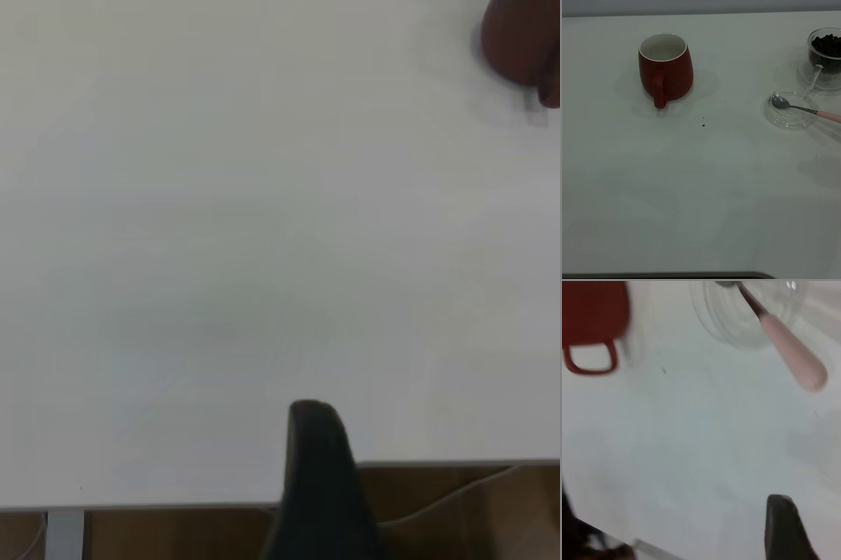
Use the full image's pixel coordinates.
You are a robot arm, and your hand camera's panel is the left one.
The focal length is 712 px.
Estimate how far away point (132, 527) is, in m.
1.229
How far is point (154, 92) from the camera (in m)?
0.578
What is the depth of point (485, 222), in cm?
52.3
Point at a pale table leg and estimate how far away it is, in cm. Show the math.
Pixel: (64, 535)
Edge pixels: (45, 534), (83, 534)
Size in pixels = 83 - 45 = 38 px
Actual size ~ 6.4 cm
Depth = focal length * actual size / size in pixels = 712 * 6.4 / 38 = 119.9 cm
